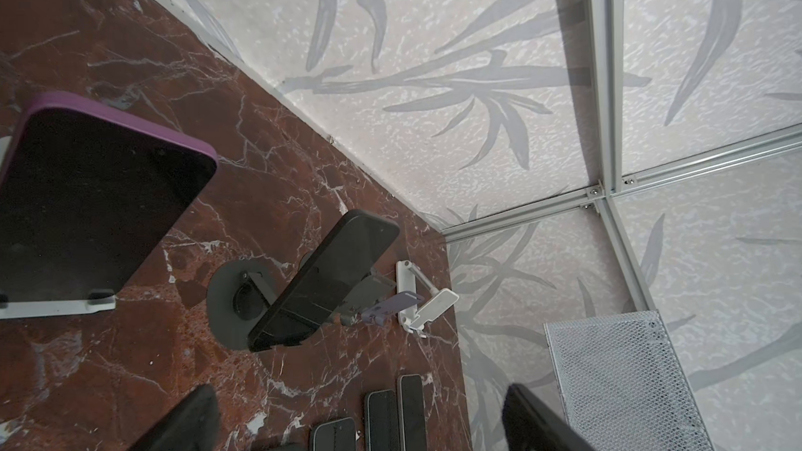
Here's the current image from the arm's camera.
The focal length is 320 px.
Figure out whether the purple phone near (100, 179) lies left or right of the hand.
left
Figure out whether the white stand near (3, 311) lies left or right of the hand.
left
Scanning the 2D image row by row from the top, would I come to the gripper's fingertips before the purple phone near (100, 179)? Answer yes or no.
no
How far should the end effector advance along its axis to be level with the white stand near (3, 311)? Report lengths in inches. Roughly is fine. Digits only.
3
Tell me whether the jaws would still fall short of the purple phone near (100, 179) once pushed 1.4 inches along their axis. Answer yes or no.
yes
